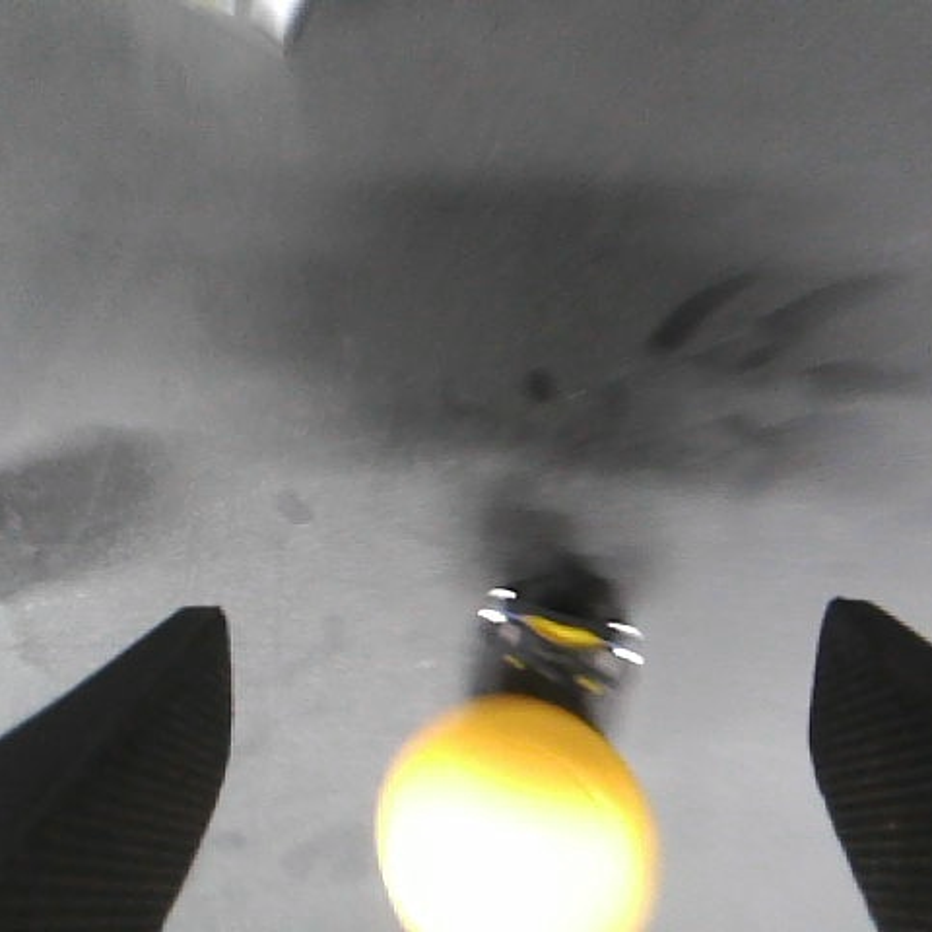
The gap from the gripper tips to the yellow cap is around 32 mm.
